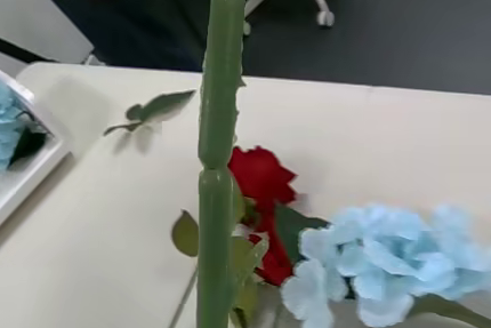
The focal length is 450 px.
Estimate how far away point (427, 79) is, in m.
1.404
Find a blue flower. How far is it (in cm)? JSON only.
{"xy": [385, 261], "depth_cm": 29.7}
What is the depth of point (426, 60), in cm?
144.7
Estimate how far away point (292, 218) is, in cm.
38.7
